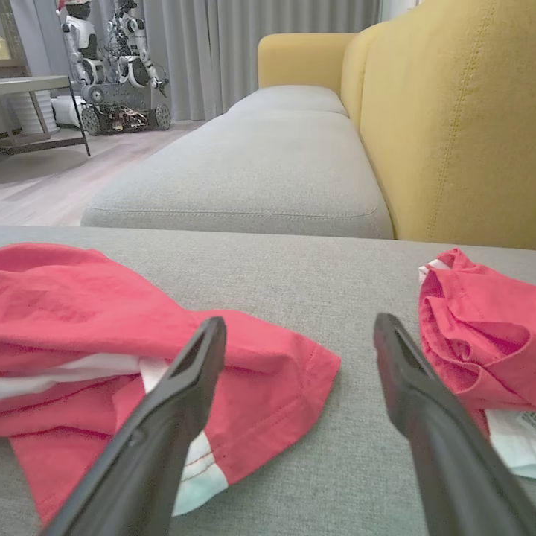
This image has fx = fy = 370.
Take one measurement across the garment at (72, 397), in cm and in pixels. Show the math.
Real span: about 14.0 cm
Edges: (35, 502), (120, 265)
Span in pixels = sqrt((120 - 35)^2 + (502 - 265)^2) = 252 px
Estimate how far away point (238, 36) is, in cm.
309.2
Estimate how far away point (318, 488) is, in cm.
17.9
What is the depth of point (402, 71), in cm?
69.6
